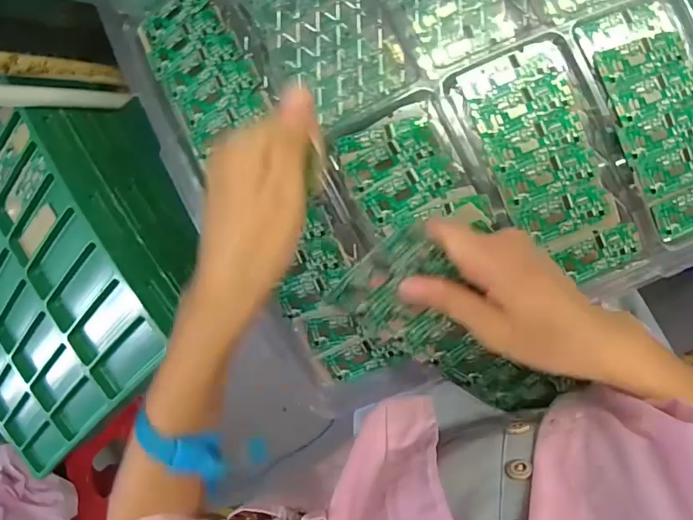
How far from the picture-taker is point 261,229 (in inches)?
9.20

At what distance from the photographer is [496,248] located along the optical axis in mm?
241

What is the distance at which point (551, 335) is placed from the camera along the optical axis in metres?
0.233

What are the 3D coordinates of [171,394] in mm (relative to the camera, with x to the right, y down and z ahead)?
(-94, 68, 257)

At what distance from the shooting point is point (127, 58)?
0.376m

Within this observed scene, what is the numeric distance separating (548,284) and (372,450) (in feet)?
0.410

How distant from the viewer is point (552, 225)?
345 millimetres

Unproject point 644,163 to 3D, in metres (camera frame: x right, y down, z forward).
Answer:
(0.207, -0.074, 0.321)

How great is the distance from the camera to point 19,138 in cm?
45.5

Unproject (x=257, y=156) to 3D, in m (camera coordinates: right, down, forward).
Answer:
(-0.041, -0.047, 0.229)

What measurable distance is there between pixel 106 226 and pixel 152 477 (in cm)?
26.1

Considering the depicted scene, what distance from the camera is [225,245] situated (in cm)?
23.5

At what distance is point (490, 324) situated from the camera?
0.241m

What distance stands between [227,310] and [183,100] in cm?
22.0

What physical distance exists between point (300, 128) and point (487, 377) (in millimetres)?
182

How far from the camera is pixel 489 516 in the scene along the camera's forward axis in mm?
196
